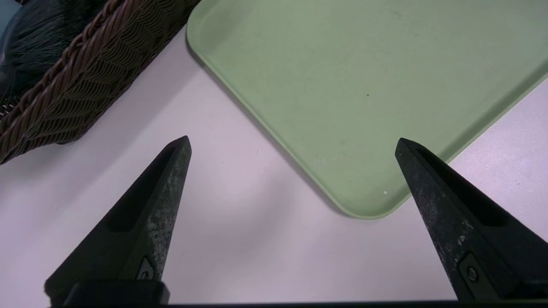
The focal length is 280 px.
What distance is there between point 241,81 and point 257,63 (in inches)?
0.92

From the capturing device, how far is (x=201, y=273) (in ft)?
0.87

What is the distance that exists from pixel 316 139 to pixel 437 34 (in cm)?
14.0

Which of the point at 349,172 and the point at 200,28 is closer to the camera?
the point at 349,172

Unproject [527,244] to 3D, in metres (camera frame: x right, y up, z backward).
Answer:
(0.064, -0.022, -0.069)

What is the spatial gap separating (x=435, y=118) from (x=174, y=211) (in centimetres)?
22.8

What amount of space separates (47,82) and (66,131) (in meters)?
0.09

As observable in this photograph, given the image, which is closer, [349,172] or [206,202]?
[349,172]

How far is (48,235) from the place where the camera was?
30.4 cm

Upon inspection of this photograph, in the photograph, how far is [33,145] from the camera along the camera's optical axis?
24.1 cm

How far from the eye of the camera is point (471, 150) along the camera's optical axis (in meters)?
0.23

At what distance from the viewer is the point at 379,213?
238mm

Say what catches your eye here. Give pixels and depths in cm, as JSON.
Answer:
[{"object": "brown basket", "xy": [85, 81], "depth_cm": 22.9}, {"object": "table", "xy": [240, 248], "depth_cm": 26.1}]

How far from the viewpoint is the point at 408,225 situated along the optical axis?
23.4 centimetres

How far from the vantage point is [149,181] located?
9.1 centimetres

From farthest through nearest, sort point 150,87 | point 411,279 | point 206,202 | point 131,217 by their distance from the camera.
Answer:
point 150,87 → point 206,202 → point 411,279 → point 131,217

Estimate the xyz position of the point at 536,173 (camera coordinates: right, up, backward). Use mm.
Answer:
(211, -14, -219)

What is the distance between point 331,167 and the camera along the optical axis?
0.818ft
